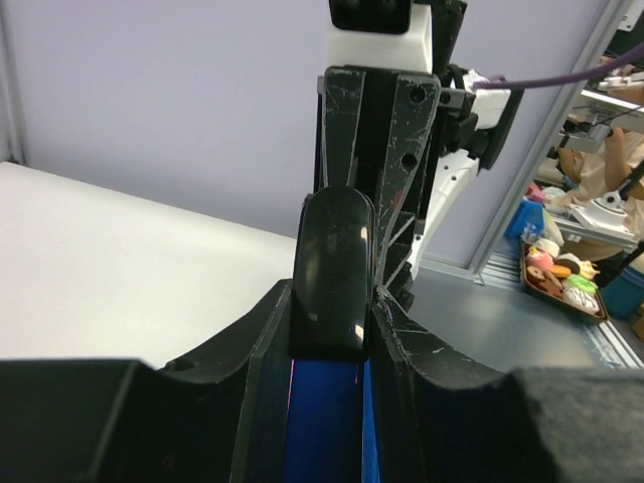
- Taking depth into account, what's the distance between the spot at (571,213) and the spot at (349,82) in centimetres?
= 138.3
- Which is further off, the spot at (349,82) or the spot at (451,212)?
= spot at (451,212)
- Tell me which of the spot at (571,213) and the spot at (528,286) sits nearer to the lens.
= spot at (528,286)
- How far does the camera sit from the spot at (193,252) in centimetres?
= 69.5
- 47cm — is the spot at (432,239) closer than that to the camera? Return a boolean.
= false
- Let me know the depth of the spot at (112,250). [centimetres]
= 64.6
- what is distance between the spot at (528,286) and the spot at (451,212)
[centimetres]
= 23.0
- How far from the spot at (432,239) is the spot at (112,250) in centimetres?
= 62.9
